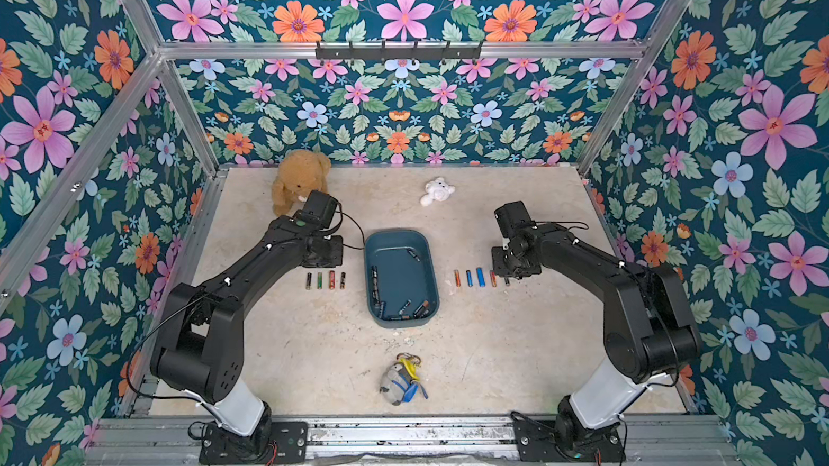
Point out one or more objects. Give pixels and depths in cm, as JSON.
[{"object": "teal plastic storage box", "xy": [402, 279], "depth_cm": 97.5}, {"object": "small white plush bunny", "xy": [436, 189], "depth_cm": 111.9}]
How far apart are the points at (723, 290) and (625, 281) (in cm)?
47.7
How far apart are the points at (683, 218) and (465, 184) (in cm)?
53.2
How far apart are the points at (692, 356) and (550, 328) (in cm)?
43.5
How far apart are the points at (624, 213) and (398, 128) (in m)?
0.68
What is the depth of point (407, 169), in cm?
124.2
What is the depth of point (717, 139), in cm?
78.4
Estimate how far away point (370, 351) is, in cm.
87.3
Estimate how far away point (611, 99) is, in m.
1.08
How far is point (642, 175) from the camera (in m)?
1.00
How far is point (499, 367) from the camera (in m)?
0.85
